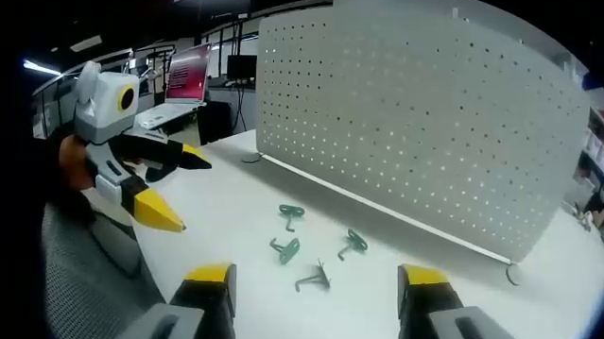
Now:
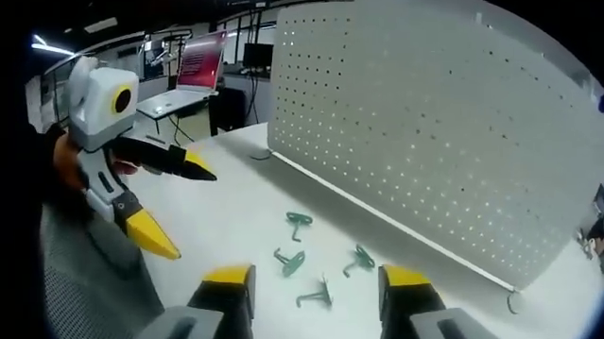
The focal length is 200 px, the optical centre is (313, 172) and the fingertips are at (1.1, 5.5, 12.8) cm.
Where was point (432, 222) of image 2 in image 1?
[419, 203]
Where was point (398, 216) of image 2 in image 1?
[384, 201]
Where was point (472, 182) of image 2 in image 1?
[454, 161]
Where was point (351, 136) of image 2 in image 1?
[334, 131]
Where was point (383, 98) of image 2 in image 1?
[362, 94]
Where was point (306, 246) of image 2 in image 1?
[300, 235]
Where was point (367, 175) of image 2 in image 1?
[352, 166]
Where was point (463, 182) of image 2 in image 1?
[445, 162]
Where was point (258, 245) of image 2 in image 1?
[254, 238]
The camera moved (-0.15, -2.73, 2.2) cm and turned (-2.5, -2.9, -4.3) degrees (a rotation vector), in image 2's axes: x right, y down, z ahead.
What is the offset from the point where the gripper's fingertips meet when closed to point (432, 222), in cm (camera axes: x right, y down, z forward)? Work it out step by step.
Match in image 1: (419, 203)
Lens distortion: too large to triangulate
Depth: about 29.3 cm
Right of the camera: about 20.4 cm
Down from the camera: about 8.6 cm
Offset = (right, down, depth) - fingertips = (20.4, 8.6, 29.3) - (1.1, 5.5, 12.8) = (19.3, 3.1, 16.5) cm
Is that point where the fingertips would close? no
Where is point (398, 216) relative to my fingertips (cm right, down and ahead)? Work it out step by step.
Match in image 1: (384, 201)
Lens distortion: small
With the camera's turn undone = (384, 201) rotated by (2.5, 2.9, 4.3) degrees = (393, 198)
Shift in y = 198 - 216 = -18 px
Pixels from centre = 198 - 172 = 26 px
Depth = (focal length * move down - pixels from centre * move ahead) / shift = (200 * (-2.73) - 26 * 2.2) / (-18) = (-546 - 57.2) / (-18) = -603.2 / (-18) = 33.5 cm
Right of the camera: about 15.4 cm
Down from the camera: about 8.1 cm
Offset = (right, down, depth) - fingertips = (15.4, 8.1, 33.5) - (1.1, 5.5, 12.8) = (14.3, 2.6, 20.7) cm
Is that point where the fingertips would close? no
